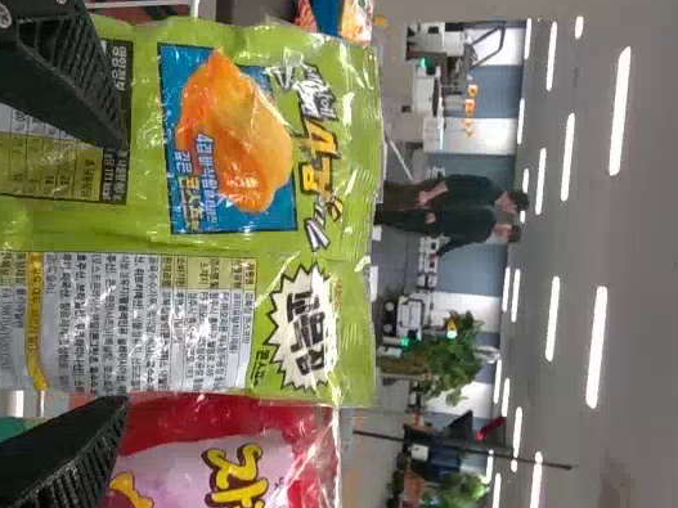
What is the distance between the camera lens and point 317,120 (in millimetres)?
210

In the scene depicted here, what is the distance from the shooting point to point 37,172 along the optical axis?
0.16 m

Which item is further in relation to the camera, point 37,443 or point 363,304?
point 363,304

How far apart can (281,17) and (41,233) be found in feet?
3.53

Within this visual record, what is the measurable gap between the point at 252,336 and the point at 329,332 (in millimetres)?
35

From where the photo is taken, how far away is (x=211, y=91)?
0.18m

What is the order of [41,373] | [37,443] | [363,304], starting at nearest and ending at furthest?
[37,443] < [41,373] < [363,304]

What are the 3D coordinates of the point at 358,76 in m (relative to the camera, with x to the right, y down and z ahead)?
(0.008, -0.078, 0.226)

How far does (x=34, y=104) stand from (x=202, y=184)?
6.1 cm

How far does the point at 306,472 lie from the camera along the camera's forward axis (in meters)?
0.22

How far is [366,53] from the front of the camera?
9.10 inches

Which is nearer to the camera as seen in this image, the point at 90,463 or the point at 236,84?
the point at 90,463

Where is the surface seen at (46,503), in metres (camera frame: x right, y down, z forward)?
(-0.064, 0.055, 0.108)

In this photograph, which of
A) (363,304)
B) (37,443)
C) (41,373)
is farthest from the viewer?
(363,304)

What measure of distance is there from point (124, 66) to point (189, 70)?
22 mm

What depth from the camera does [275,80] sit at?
0.20 meters

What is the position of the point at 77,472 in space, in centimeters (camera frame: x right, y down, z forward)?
(-6.4, 5.3, 12.0)

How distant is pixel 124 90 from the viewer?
0.563 feet

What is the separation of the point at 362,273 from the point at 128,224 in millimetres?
106

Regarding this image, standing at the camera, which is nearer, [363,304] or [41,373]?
[41,373]

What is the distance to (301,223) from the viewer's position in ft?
0.66

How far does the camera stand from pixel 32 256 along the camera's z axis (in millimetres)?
163

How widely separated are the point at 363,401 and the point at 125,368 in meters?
0.11
